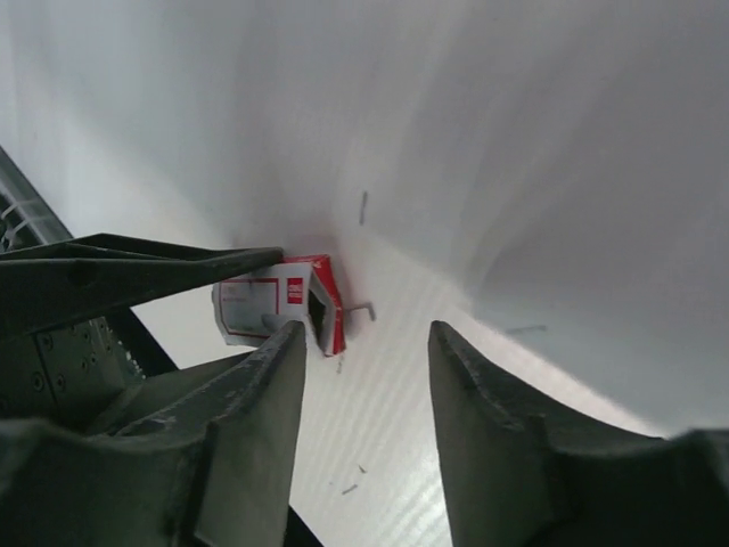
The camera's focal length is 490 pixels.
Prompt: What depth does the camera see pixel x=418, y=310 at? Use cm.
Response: It's 17.1 cm away.

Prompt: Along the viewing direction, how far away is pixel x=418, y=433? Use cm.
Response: 18.6 cm, roughly.

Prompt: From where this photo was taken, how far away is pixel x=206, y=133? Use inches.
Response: Its depth is about 9.0 in.

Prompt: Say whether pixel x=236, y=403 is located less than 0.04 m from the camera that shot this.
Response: no

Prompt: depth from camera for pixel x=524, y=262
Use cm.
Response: About 14.1 cm from the camera.

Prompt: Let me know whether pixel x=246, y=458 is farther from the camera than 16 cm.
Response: no

